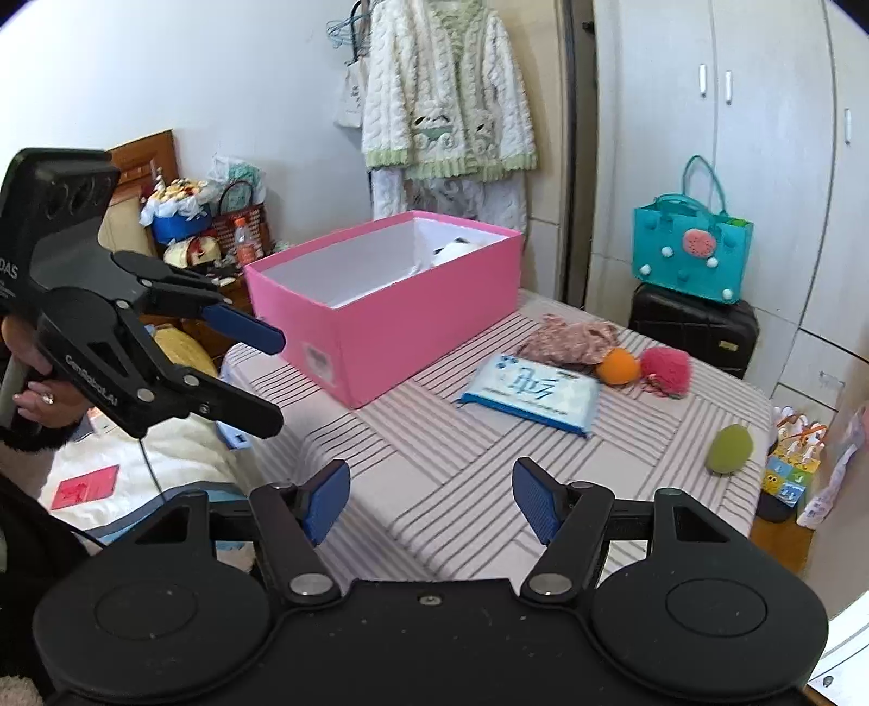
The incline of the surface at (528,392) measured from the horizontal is 4 deg.
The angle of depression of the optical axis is 33 deg.
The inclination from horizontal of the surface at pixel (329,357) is 89 deg.
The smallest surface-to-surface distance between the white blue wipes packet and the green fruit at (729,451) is 11.7 cm.
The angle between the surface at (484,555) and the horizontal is 0 deg.
